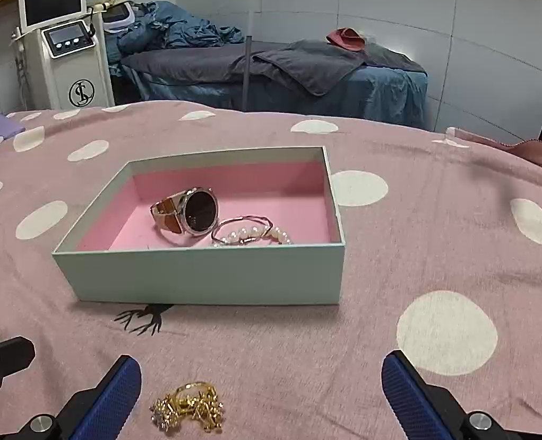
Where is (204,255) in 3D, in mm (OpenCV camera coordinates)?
(-38, 20, 183)

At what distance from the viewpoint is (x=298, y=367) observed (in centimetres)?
16.4

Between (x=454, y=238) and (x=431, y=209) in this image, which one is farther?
(x=431, y=209)

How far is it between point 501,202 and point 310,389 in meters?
0.275

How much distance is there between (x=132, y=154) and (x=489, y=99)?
4.138 ft

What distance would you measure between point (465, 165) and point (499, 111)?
3.269ft

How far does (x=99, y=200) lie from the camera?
25.4 centimetres

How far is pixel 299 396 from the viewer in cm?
14.8

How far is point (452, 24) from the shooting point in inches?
38.68

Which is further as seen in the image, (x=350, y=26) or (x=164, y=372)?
(x=350, y=26)

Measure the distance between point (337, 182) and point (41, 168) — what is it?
0.438m

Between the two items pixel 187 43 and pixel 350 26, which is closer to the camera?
pixel 350 26

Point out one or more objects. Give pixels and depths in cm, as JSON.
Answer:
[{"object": "treatment bed", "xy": [274, 68], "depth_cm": 86.9}, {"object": "white machine", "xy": [67, 46], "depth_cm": 110.1}]

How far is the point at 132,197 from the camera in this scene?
316 mm

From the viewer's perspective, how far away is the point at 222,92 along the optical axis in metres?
1.085

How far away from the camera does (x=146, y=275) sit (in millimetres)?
195

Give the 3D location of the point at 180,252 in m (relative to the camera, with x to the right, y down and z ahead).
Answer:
(-0.052, 0.018, 0.183)

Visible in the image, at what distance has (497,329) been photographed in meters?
0.165
